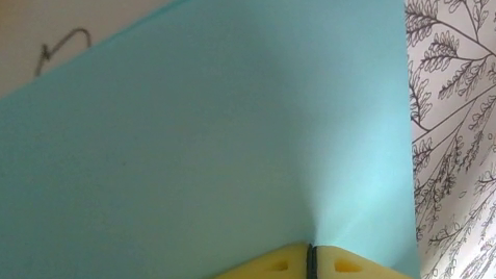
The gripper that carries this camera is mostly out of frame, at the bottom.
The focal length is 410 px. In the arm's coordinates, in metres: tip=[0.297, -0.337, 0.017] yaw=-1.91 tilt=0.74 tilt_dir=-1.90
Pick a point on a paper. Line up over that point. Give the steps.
Paper: at (233, 129)
Going straight down, the gripper lands at: (304, 260)
Gap right in the picture ≈ -0.016 m
Gap up in the picture ≈ 0.041 m
Picture right, in the arm's axes = (cos(yaw), sin(yaw)) = (cos(-1.91), sin(-1.91)) = (-0.333, -0.943)
Picture up, in the arm's axes = (-sin(yaw), cos(yaw)) = (0.943, -0.333)
Move = gap right × picture right + gap up × picture up = -0.016 × (-0.333, -0.943) + 0.041 × (0.943, -0.333) = (0.044, 0.001) m
Target = tip + move = (0.297, -0.337) + (0.044, 0.001) = (0.341, -0.336) m
Distance to move = √(0.044² + 0.001²) = 0.044 m
Already lined up (within 0.02 m)? 0.044 ≥ 0.02, so no
